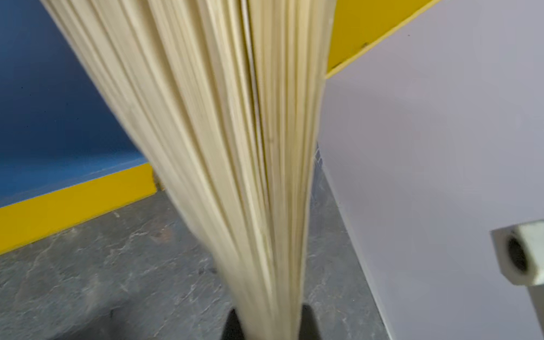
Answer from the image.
How far does the camera sit from the spot at pixel (x=276, y=304)?

7.1 cm

Distance of the spot at pixel (x=189, y=305) from the lens?

35.5 cm

Depth estimate for the spot at pixel (x=215, y=293), please.

37.9 cm

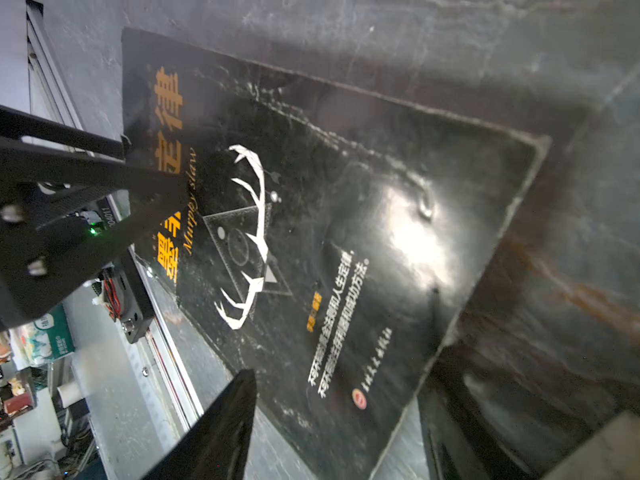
How far does the camera sit from the spot at pixel (x=555, y=199)?

6.5 cm

Distance of the spot at pixel (x=624, y=180) from the lens?

5.7 cm

Depth estimate for the spot at pixel (x=465, y=333), please.

8.5 cm

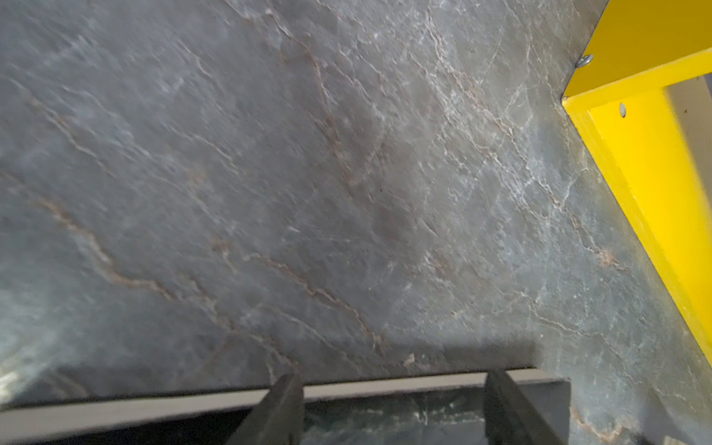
How far does the camera sit from the spot at pixel (x=286, y=233)?

11.9 cm

Distance of the spot at pixel (x=656, y=99) from the lens?

23.2 cm

Depth estimate for the spot at pixel (x=492, y=149), please.

16.6 cm

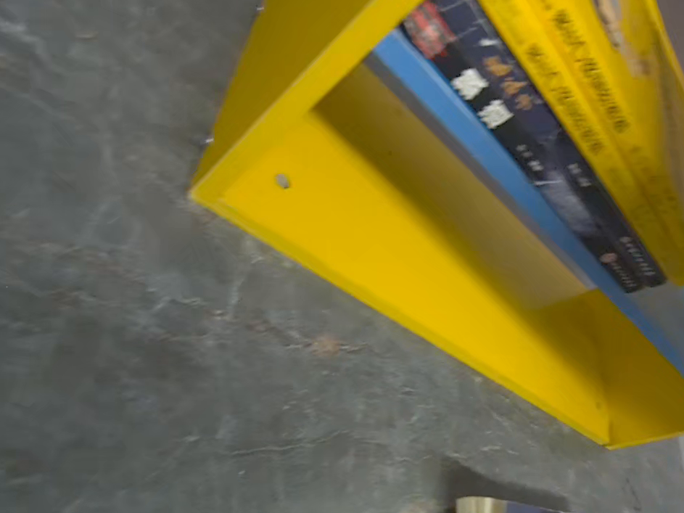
How far does the camera sit from the spot at pixel (x=508, y=434)?

39.4 cm

Distance of the spot at pixel (x=513, y=170) from the lens?

23.0 cm

Depth estimate for the spot at pixel (x=683, y=266), please.

24.3 cm

